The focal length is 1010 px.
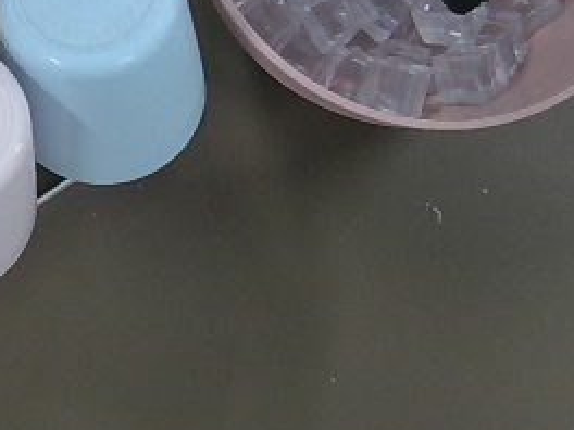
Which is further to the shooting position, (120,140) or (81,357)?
(81,357)

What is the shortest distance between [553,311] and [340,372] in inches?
4.21

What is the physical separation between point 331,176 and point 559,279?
0.119 m

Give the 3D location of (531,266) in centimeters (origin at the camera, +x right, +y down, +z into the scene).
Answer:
(11.4, 2.4, 49.4)

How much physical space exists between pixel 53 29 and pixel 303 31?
15.7cm

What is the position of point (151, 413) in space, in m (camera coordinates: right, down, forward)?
(-0.060, 0.088, 0.446)

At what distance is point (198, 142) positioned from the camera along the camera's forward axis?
18.20 inches

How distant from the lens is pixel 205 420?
45.1cm

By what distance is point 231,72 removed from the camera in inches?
18.46

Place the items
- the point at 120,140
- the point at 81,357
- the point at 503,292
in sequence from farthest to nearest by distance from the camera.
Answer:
1. the point at 503,292
2. the point at 81,357
3. the point at 120,140

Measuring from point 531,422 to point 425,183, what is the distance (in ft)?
0.395

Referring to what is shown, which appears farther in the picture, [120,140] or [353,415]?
[353,415]

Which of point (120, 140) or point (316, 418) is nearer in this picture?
point (120, 140)

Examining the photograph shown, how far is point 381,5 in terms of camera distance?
1.436ft

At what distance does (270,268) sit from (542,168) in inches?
5.56

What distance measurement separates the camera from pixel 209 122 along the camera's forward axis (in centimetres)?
46.4

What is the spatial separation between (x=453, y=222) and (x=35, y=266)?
0.640ft

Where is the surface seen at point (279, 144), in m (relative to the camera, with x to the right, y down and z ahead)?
(-0.004, -0.033, 0.471)

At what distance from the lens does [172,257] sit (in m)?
0.455

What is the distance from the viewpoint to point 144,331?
1.471 ft

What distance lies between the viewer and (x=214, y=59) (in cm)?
46.8

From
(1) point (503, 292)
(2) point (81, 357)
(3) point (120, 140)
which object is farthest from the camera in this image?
(1) point (503, 292)

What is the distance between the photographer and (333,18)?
0.431m
